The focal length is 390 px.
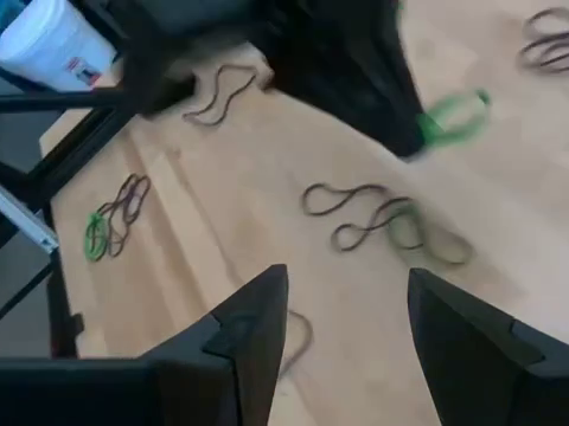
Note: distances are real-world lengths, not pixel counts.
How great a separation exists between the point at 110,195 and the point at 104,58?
1965 millimetres

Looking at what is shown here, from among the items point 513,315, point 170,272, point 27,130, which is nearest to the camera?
point 513,315

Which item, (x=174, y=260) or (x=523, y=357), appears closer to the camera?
(x=523, y=357)

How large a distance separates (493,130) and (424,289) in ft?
0.956

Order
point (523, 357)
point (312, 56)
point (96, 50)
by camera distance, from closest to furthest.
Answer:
point (523, 357) < point (312, 56) < point (96, 50)

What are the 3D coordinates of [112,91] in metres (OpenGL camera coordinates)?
(-0.261, 0.185, -0.604)

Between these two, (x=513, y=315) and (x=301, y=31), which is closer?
(x=301, y=31)

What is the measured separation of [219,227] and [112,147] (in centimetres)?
30.2

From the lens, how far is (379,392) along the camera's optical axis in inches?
11.40

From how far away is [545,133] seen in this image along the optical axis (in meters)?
0.298

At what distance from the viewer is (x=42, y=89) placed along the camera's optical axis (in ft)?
7.270

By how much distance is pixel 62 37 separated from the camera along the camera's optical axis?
77.77 inches

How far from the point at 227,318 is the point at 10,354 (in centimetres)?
254.2

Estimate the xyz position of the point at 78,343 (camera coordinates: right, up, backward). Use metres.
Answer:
(-0.252, -0.161, -0.489)

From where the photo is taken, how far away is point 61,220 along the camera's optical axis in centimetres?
62.4

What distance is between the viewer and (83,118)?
26.16 inches

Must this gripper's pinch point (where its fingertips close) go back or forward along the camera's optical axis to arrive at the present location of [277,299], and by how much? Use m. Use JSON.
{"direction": "back", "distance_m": 0.022}

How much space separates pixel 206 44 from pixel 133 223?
0.434 metres

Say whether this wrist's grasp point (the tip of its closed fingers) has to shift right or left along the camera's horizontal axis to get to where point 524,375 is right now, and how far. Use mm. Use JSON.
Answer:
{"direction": "right", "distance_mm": 17}

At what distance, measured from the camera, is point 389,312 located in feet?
1.014

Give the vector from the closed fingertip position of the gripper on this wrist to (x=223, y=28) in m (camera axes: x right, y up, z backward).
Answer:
(-0.040, 0.083, -0.028)

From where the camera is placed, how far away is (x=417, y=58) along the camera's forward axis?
394 mm

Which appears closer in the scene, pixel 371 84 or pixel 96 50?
pixel 371 84

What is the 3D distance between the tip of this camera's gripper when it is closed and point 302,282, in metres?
0.257

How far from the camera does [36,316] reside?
2097 millimetres

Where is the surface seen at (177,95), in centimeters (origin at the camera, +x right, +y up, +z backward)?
(-4.4, 4.9, -16.4)

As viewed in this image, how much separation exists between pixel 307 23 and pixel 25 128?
3.163 m
